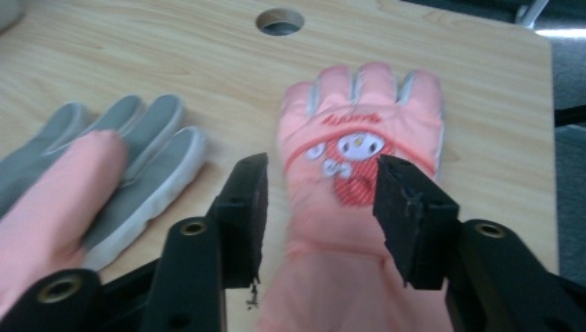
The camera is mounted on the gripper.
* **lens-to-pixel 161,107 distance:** 20 centimetres
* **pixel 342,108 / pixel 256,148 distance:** 7 centimetres
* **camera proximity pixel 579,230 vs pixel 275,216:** pixel 275,216
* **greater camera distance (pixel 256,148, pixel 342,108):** pixel 256,148
